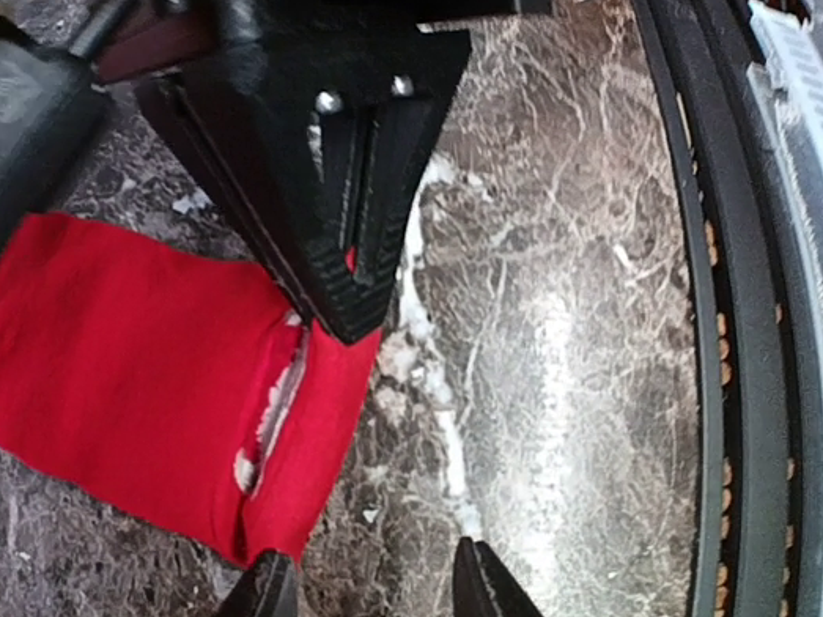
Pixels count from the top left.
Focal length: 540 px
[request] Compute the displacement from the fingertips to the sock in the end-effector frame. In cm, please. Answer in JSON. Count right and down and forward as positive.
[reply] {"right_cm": -6.3, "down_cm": -0.2, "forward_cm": 6.0}
